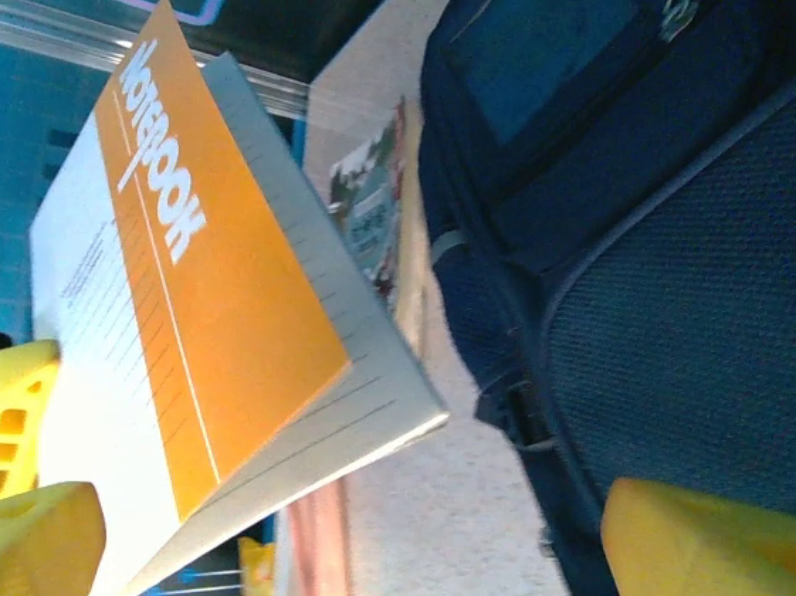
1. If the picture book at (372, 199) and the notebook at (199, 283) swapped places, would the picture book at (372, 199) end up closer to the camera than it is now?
Yes
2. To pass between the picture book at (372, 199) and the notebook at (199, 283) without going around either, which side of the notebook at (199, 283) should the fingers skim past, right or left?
Right
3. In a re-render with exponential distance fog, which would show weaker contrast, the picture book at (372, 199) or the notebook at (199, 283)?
The picture book
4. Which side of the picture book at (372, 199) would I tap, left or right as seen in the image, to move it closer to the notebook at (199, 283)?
Right
